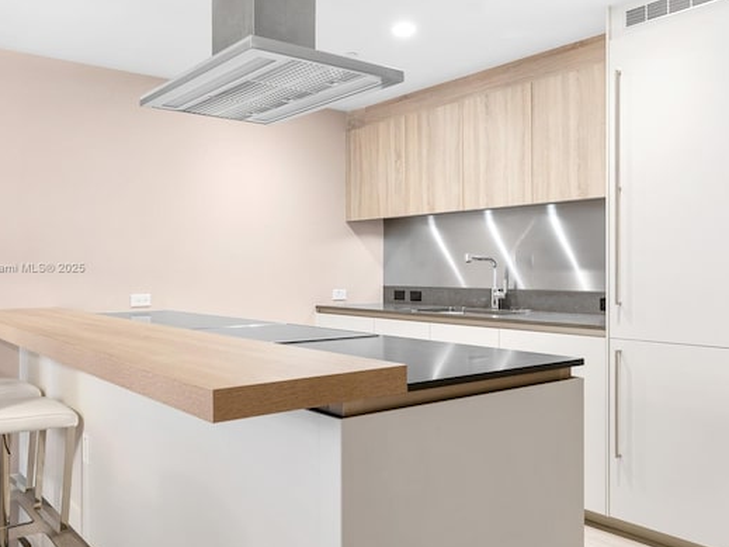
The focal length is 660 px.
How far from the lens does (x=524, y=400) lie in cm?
176

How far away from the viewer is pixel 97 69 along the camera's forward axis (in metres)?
4.01

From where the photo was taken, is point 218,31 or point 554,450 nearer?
point 554,450

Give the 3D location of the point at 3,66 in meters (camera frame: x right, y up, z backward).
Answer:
(-2.04, 1.17, -3.70)

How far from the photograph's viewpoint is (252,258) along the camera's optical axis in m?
4.69

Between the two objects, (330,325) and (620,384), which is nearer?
(620,384)

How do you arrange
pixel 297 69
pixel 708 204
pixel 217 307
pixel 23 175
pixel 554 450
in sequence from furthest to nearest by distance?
pixel 217 307, pixel 23 175, pixel 708 204, pixel 297 69, pixel 554 450

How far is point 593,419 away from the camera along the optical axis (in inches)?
127

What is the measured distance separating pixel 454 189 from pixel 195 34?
1.86 m

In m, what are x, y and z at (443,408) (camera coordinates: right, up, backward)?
(0.19, -0.32, -1.57)

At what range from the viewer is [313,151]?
16.4 ft

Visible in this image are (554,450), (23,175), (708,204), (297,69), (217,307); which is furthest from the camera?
(217,307)

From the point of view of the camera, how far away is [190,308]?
4394mm

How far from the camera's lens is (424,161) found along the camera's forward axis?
4552 millimetres

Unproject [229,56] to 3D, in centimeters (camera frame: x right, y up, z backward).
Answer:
(-45, 71, -217)

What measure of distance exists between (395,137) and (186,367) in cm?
359

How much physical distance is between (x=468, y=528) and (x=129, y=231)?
318cm

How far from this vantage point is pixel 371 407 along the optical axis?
1.46 metres

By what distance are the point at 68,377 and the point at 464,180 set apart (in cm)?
259

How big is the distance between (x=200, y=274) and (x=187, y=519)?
261 cm

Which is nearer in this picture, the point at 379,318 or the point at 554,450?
the point at 554,450

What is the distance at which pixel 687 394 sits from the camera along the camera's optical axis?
2871 mm

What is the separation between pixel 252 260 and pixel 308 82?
7.93 feet
